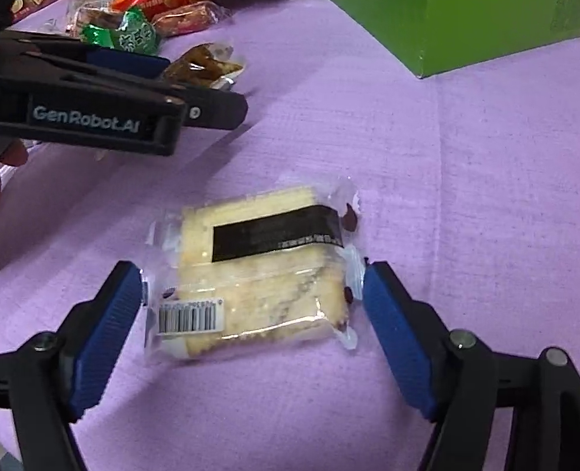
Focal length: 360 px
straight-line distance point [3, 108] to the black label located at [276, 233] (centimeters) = 9.8
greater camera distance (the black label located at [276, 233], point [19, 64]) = black label located at [276, 233]
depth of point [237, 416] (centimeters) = 10.8
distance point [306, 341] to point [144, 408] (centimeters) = 6.2
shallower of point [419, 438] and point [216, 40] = point [419, 438]
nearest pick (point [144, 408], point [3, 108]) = point [3, 108]
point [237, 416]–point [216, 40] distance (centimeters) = 21.8
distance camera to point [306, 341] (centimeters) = 12.0
